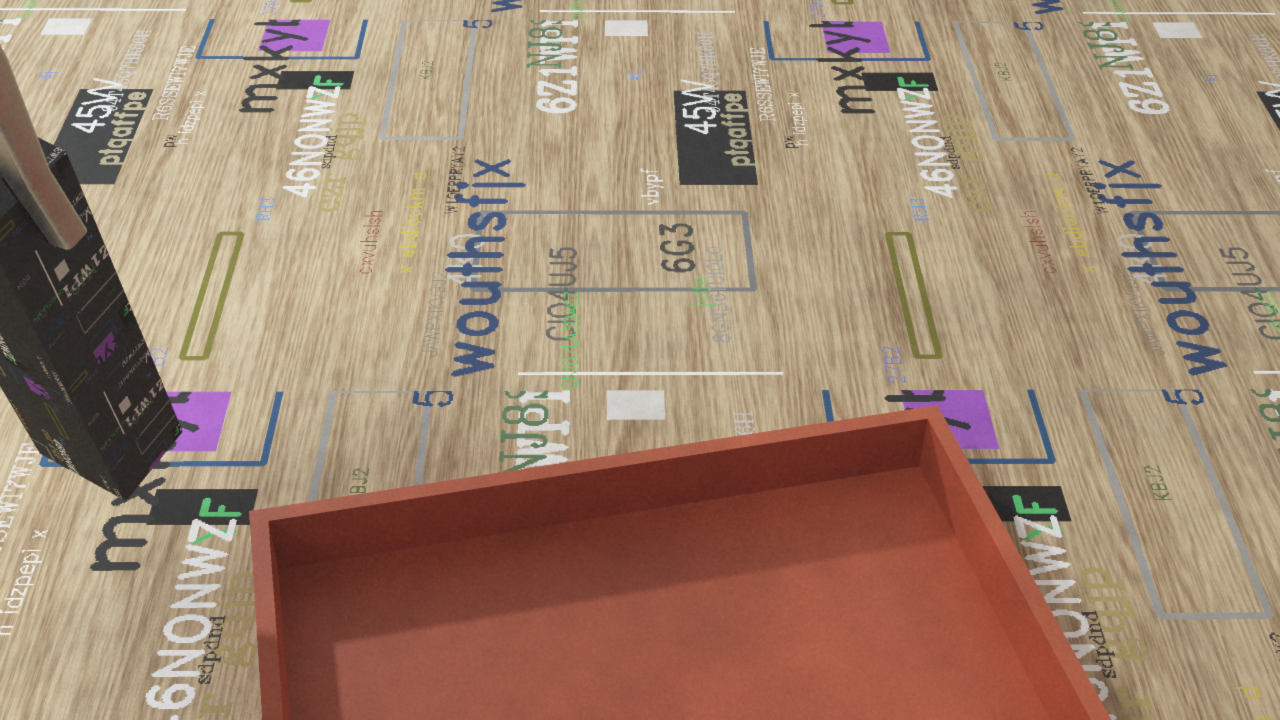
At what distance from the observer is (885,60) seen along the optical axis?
3.369ft

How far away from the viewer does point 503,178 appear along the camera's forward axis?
91.8 cm

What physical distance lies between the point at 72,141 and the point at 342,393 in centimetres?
29.5

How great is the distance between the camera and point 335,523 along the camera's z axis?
2.211ft

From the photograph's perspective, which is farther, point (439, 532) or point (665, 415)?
point (665, 415)

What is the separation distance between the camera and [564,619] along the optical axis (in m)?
0.665

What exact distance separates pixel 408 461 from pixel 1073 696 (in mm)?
319

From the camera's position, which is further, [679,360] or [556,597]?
[679,360]

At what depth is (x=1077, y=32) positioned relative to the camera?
3.473ft

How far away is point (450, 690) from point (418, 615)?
1.68 inches

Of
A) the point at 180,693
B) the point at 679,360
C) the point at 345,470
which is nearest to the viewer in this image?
the point at 180,693

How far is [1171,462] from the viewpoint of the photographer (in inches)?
29.39

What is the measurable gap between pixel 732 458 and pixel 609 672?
0.117 m

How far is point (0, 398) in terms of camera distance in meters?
0.769

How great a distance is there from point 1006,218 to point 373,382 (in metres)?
0.373

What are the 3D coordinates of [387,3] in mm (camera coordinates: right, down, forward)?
(-174, -245, 1075)

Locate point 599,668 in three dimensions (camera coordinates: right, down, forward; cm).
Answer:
(-1.7, 12.8, 64.6)

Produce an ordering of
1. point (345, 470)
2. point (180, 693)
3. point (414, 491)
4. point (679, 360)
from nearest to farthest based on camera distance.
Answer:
point (180, 693) → point (414, 491) → point (345, 470) → point (679, 360)

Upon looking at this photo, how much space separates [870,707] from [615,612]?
0.376 feet

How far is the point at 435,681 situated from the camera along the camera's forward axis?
2.098 feet

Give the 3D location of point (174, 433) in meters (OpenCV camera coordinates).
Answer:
(-0.187, 0.030, 0.629)

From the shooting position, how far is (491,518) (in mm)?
694
